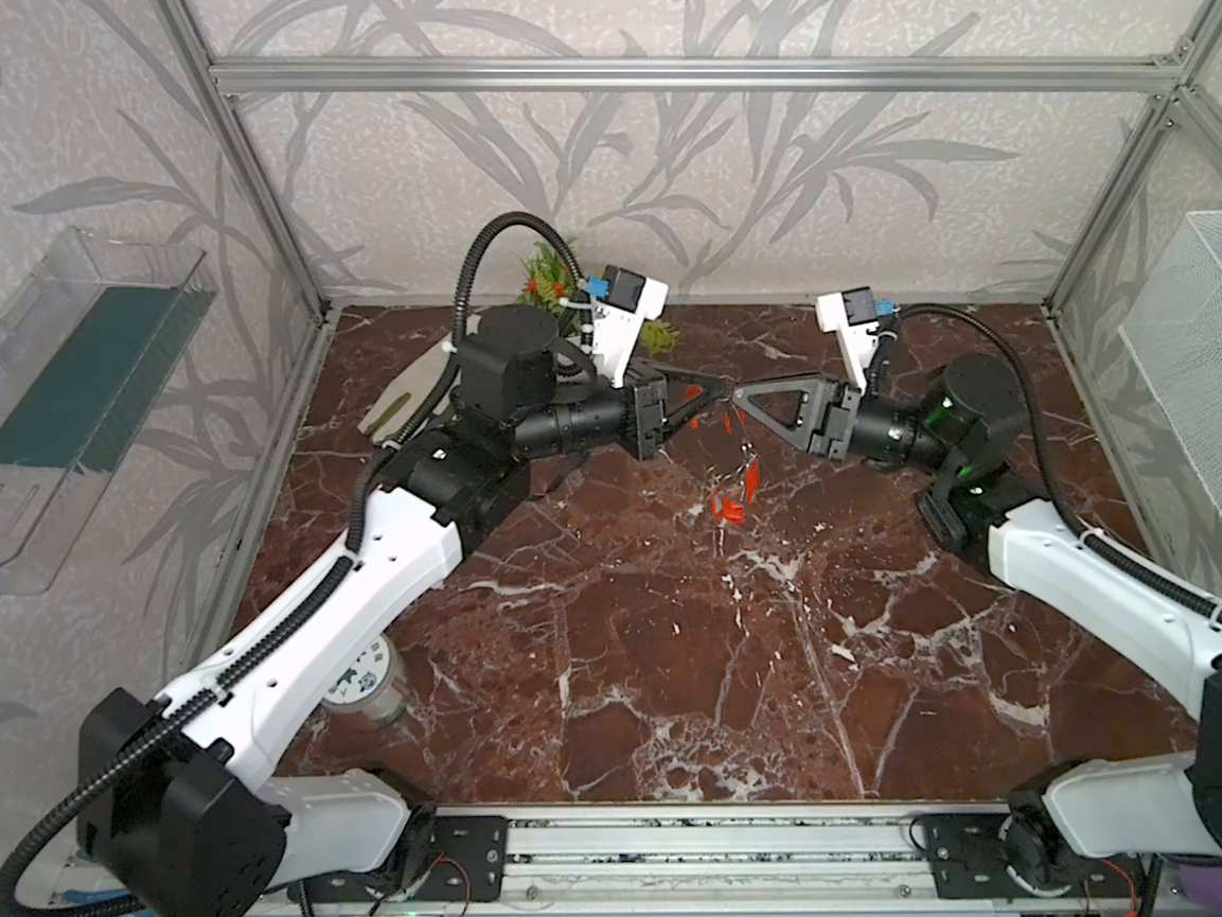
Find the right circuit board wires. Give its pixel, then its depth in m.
(1116, 907), 0.723 m
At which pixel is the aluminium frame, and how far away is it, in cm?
(1175, 81), 96.7 cm
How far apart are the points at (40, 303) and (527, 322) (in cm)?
51.0
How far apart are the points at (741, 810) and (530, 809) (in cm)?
21.3
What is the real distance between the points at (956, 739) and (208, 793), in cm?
72.3
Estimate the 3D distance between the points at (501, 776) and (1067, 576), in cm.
58.5
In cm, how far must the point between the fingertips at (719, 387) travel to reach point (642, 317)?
10.5
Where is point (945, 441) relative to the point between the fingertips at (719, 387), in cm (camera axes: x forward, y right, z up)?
-4.7, 17.9, -4.3
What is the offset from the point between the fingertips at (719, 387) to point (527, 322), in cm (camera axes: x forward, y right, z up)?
-11.8, -14.7, 4.9
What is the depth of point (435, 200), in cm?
114.5
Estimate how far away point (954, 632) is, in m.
0.90
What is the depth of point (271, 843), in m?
0.44
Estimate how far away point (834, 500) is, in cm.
101.3
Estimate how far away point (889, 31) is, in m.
0.96
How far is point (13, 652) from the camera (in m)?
0.70
